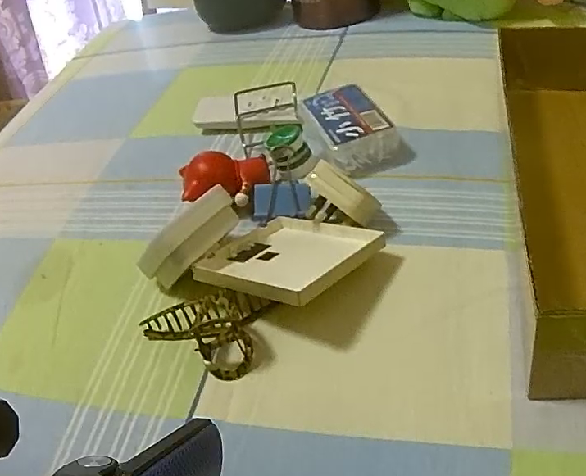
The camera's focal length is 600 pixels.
Prompt: What depth would a depth sensor at the camera report for the spot at (7, 38)?
Response: about 74.9 inches

Prompt: How far away does the spot at (374, 395) sit from the point where this was shot?
Response: about 12.2 inches

Prompt: What distance is the spot at (498, 374) from the camera at?
Response: about 11.9 inches

Prompt: Can you tell if the spot at (294, 2) is closer to the camera than the spot at (514, 465)? Return a boolean.
Response: false

